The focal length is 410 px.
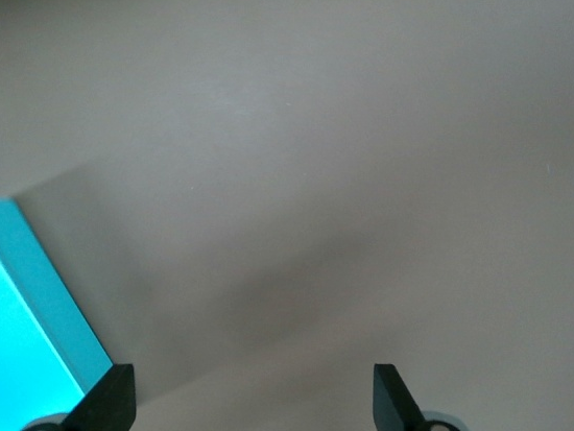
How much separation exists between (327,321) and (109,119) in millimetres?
400

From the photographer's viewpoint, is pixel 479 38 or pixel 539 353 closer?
pixel 479 38

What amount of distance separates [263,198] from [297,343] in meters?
0.21

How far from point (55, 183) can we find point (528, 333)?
703 mm

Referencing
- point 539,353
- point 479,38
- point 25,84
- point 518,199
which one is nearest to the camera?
point 25,84

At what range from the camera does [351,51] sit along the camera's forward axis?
520 millimetres

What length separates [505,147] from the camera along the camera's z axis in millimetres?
558

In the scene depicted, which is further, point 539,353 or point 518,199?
point 539,353

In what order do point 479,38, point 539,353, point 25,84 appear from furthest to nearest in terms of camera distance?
point 539,353, point 479,38, point 25,84

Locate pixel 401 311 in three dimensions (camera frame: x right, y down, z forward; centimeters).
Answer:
(16.5, 13.9, 58.4)

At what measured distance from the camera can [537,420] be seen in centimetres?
63.2

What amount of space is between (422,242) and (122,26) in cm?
48.2

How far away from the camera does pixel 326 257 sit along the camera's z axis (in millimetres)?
562

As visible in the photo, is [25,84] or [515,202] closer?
[25,84]

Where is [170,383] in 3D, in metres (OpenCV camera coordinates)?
(-0.167, 0.241, 0.573)

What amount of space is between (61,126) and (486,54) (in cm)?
56.0

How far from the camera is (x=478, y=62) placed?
53.7 centimetres

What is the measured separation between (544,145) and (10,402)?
826 millimetres

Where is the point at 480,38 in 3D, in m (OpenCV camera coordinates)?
(0.254, -0.233, 0.532)

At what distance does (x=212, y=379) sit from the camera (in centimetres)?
57.7

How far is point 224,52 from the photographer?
50.7cm

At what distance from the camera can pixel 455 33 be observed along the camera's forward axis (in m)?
0.53

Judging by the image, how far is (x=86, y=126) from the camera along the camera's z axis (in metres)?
0.51
